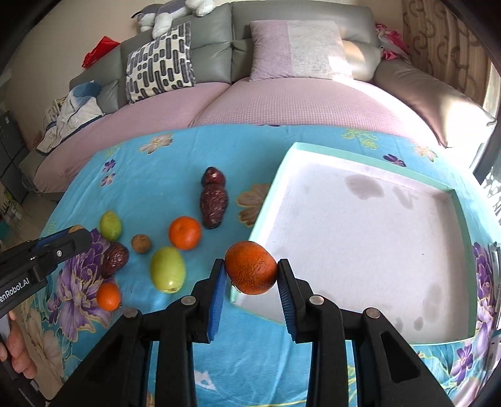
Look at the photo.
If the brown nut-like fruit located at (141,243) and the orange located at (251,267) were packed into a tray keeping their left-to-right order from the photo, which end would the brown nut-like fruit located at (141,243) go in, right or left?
Left
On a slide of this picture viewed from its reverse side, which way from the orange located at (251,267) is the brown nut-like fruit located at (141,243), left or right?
Right
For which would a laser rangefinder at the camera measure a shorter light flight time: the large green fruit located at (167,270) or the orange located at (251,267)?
The orange
